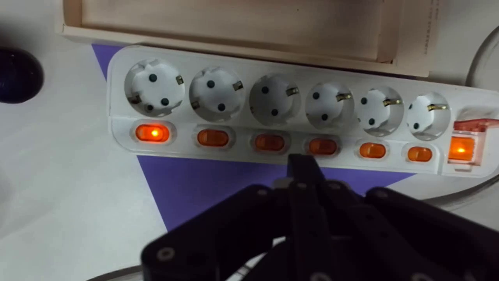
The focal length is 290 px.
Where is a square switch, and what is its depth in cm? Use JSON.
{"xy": [462, 148], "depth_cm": 24.1}
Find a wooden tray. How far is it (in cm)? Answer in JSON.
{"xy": [242, 49], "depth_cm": 21.1}
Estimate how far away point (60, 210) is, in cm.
23.2
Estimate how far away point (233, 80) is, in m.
0.21
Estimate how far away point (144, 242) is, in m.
0.25
